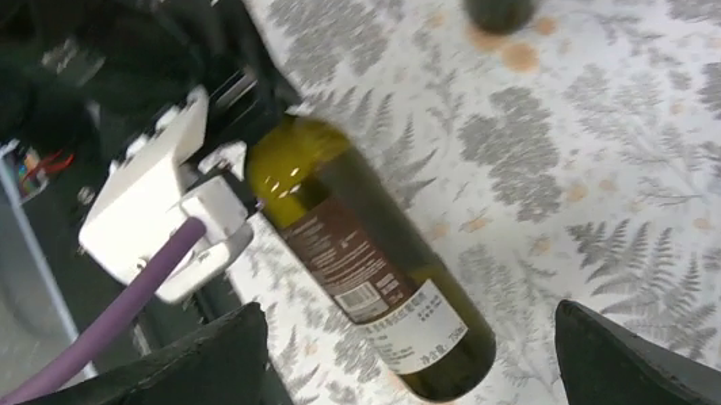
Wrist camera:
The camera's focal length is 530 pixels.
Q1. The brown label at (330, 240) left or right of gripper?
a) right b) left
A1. b

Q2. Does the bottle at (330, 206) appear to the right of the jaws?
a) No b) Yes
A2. a

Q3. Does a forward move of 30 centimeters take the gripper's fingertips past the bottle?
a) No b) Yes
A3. b

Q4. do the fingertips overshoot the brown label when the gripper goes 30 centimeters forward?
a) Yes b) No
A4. a

